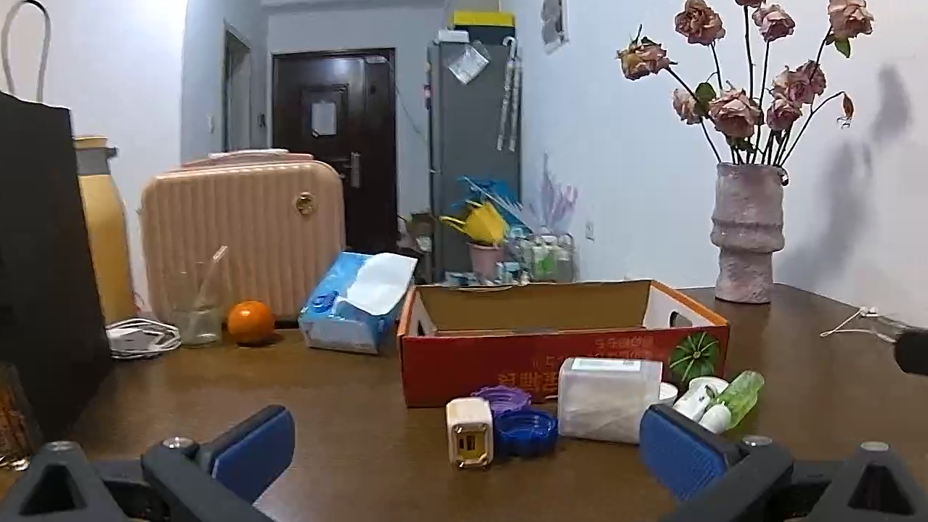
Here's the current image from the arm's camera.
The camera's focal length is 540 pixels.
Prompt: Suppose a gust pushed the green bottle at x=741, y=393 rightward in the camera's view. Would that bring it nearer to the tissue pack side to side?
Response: no

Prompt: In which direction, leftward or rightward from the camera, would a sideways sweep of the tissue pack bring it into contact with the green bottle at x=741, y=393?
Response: rightward

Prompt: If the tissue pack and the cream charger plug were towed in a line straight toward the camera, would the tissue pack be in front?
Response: no

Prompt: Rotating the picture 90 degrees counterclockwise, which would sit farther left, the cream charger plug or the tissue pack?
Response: the tissue pack

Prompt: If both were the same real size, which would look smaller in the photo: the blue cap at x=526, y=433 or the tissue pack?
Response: the tissue pack

